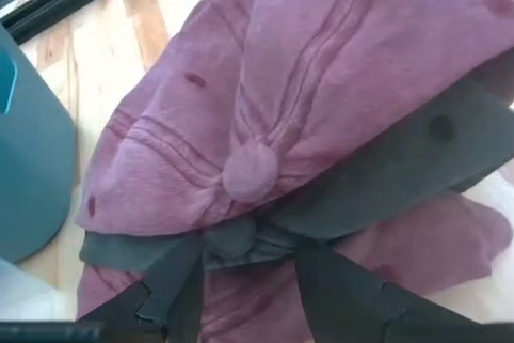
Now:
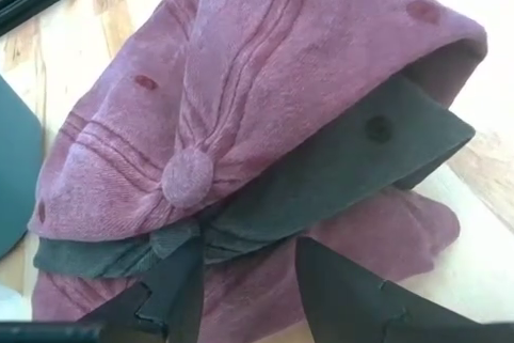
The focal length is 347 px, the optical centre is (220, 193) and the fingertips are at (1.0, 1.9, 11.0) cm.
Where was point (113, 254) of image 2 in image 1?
[165, 249]
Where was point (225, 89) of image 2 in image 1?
[290, 84]
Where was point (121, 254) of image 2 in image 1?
[172, 249]
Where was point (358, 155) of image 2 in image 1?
[422, 154]
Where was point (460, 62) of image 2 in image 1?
out of view
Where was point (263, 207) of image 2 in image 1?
[323, 205]
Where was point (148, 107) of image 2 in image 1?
[199, 104]
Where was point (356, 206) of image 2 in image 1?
[414, 207]
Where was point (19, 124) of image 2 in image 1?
[56, 121]
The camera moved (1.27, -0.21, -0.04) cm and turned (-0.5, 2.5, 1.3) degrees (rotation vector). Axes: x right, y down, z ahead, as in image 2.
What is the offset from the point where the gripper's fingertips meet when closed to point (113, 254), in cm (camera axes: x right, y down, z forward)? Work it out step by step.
Match in image 1: (165, 249)
Lens distortion: small
Without the rotation = (165, 249) rotated by (0.5, -2.5, -1.3) degrees = (151, 248)
Shift in x = 151 - 113 = 38 px
Pixels from centre = 151 - 220 = -69 px
Depth = (focal length · move right - pixels from centre · move ahead) / shift = (347 · 1.27 - (-69) · (-0.04)) / 38 = (440.69 - 2.76) / 38 = 437.93 / 38 = 11.5 cm
Right of the camera = (x - centre x) · depth / focal length = (113 - 220) · 11.5 / 347 = -3.5 cm
Down from the camera = (y - centre y) · depth / focal length = (254 - 193) · 11.5 / 347 = 2.0 cm
From the fingertips = (right, down, depth) - fingertips = (-3.5, 2.0, 11.5) - (1.0, 1.9, 11.0) = (-4.5, 0.1, 0.5) cm
Between the fingers? maybe
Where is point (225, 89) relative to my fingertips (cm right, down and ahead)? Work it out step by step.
Match in image 1: (290, 84)
Lens distortion: small
Without the rotation = (290, 84) rotated by (0.5, -2.5, -1.3) degrees = (272, 80)
Shift in x = 272 - 225 = 47 px
Pixels from centre = 272 - 220 = 52 px
Depth = (focal length · move right - pixels from centre · move ahead) / shift = (347 · 1.27 - 52 · (-0.04)) / 47 = (440.69 - (-2.08)) / 47 = 442.77 / 47 = 9.4 cm
Right of the camera = (x - centre x) · depth / focal length = (225 - 220) · 9.4 / 347 = 0.1 cm
Down from the camera = (y - centre y) · depth / focal length = (89 - 193) · 9.4 / 347 = -2.8 cm
From the fingertips = (right, down, depth) - fingertips = (0.1, -2.8, 9.4) - (1.0, 1.9, 11.0) = (-0.9, -4.7, -1.6) cm
Between the fingers? no
